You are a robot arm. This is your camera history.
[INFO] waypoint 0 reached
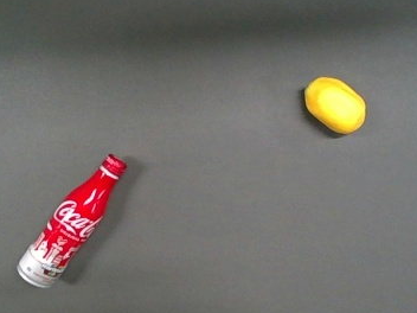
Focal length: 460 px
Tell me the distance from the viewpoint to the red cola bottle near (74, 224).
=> About 557 mm from the camera.
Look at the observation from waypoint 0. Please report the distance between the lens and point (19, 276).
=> It's 605 mm away.
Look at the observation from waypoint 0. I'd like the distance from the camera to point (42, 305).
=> Point (42, 305) sits about 605 mm away.
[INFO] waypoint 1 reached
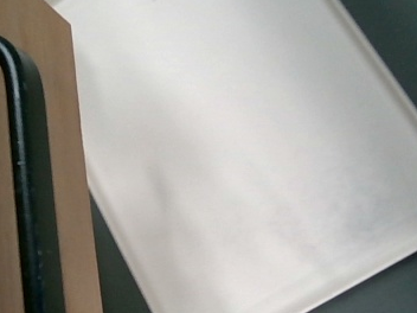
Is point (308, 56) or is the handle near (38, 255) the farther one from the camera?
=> It would be point (308, 56).
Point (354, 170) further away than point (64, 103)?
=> yes
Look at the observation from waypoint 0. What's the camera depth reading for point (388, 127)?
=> 602 mm, roughly.
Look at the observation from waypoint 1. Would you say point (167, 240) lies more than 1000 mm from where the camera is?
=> no
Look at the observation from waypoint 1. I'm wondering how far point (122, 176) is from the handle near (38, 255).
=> I'd say 287 mm.
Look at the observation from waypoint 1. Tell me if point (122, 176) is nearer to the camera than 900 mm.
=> yes
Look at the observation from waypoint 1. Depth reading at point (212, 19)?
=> Looks like 426 mm.
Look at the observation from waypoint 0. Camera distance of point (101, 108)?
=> I'd estimate 601 mm.
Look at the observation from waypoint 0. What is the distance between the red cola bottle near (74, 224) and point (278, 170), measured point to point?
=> Close to 269 mm.
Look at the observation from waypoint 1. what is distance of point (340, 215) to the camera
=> Roughly 371 mm.
